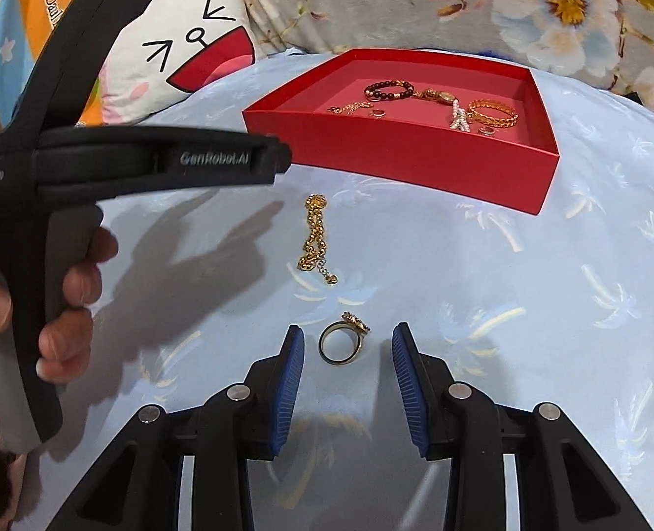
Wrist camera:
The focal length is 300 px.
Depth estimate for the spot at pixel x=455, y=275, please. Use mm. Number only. 153
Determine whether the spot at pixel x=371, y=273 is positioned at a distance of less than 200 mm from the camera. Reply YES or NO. YES.
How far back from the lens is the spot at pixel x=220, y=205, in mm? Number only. 224
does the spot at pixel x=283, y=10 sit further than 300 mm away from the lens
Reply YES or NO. YES.
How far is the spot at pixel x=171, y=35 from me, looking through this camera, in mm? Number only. 395
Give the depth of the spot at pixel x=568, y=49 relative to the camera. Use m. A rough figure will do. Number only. 0.27
